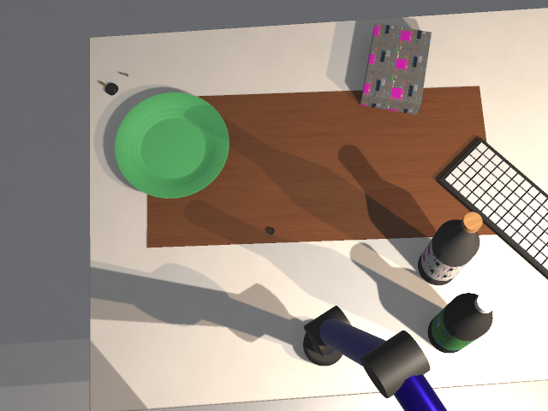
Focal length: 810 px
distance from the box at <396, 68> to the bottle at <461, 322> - 0.57 m.
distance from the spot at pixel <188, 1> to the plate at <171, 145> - 1.04 m.
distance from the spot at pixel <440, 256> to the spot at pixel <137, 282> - 0.58 m.
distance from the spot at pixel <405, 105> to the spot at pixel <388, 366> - 0.77 m.
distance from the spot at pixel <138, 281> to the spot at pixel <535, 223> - 0.78 m.
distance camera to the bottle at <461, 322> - 1.32 m.
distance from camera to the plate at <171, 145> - 1.65 m.
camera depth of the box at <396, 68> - 1.64 m.
